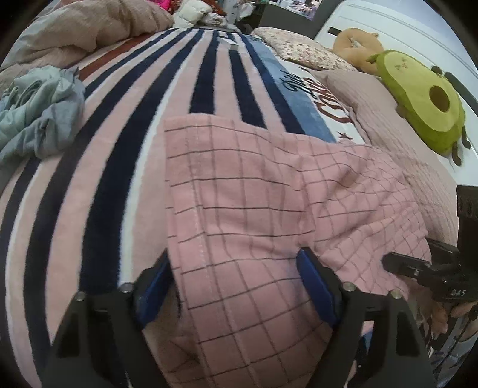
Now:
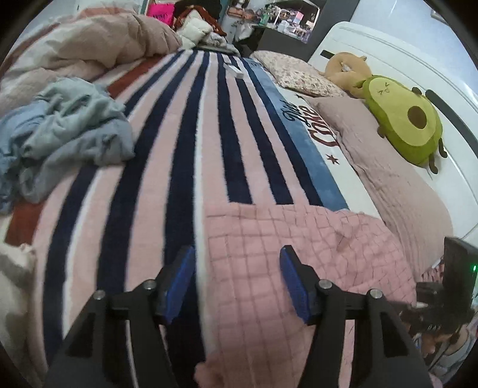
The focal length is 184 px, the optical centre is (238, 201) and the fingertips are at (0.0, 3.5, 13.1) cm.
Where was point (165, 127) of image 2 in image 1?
[123, 102]
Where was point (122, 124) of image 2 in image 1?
[62, 106]
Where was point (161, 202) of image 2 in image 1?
[88, 201]
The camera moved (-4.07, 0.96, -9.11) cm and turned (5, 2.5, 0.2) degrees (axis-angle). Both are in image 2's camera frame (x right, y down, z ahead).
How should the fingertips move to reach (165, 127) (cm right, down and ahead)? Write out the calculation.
Same point in image 1: (123, 102)
Lens distortion: too large to triangulate
Depth ~ 28.5 cm
Right of the camera ~ -12.8 cm
Down from the camera ~ -13.0 cm
Offset = (right, down, depth) - fingertips = (-12.8, -13.0, 28.5) - (0.0, 3.5, 13.1) = (-12.8, -16.5, 15.4) cm
Between the fingers? no
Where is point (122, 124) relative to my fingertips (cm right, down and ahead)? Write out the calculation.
Same point in image 1: (62, 106)
Lens distortion: too large to triangulate
Depth ~ 20.2 cm
Right of the camera ~ -16.2 cm
Down from the camera ~ -10.7 cm
Offset = (right, down, depth) - fingertips = (-16.2, -10.7, 20.2) - (0.0, 3.5, 13.1) = (-16.2, -14.2, 7.1) cm
Between the fingers? no
